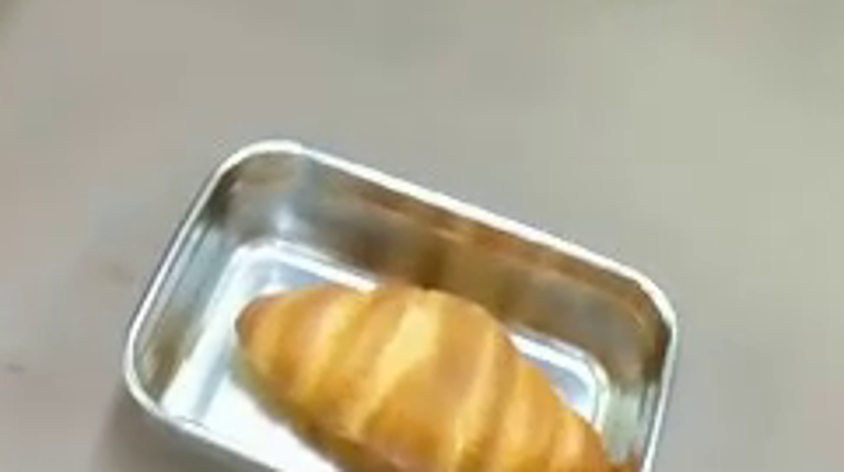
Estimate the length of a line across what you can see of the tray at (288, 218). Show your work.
True size ≈ 19.2 cm
Edge pixels: (160, 267), (653, 446)
Size in pixels = √((653 − 160)² + (446 − 267)²) = 524 px
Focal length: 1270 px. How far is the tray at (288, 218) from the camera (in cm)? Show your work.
Depth = focal length × true size / size in pixels = 1270 × 19.2 / 524 = 46.5 cm
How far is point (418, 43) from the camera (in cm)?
59.7
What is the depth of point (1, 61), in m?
0.556
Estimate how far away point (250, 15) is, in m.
0.591
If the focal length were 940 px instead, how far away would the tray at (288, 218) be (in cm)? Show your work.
Depth = focal length × true size / size in pixels = 940 × 19.2 / 524 = 34.4 cm
